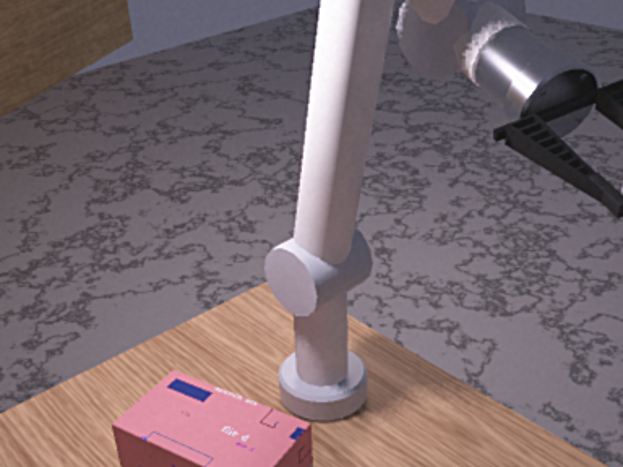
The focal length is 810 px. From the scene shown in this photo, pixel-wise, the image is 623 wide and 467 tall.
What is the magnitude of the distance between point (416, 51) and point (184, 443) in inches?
16.57

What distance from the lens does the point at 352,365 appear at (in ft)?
3.013

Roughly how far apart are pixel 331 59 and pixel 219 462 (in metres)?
0.375

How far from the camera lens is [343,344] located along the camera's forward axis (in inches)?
34.44

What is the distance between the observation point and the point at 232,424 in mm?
780

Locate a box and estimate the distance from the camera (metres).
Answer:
[216,454], 0.743 metres

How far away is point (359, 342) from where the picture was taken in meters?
1.013

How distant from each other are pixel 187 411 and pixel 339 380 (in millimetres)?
183

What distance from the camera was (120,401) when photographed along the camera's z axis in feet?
3.047

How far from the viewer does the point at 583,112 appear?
0.643 metres

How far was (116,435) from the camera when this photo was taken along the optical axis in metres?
0.790

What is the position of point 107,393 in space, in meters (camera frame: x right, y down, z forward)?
(-0.243, 0.191, 0.942)

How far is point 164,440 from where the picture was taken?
2.501ft

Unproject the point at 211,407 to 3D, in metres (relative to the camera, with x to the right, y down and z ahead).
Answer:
(-0.101, 0.176, 0.801)
